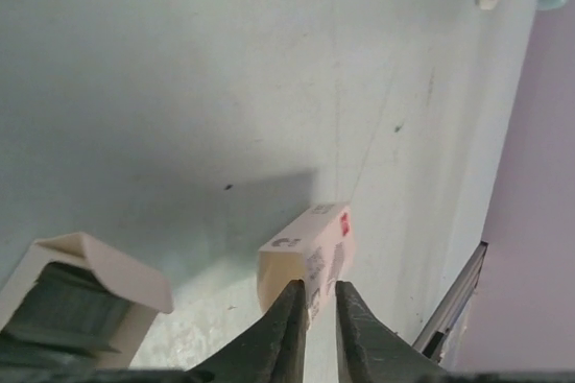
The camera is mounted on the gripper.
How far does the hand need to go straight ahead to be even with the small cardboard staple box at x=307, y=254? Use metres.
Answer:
roughly 0.008 metres
